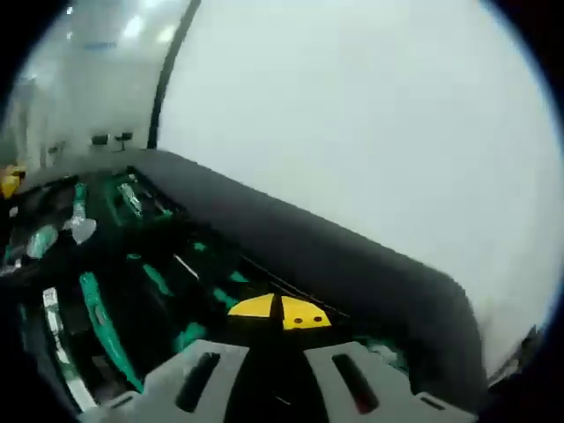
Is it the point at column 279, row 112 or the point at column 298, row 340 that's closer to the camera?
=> the point at column 298, row 340
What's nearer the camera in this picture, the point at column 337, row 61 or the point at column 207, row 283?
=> the point at column 207, row 283
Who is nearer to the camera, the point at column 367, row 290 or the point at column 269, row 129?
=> the point at column 367, row 290
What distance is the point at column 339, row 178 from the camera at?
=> 34.2 centimetres
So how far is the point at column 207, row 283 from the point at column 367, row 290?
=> 15.8 centimetres
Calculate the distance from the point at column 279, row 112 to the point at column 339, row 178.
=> 19.6 centimetres
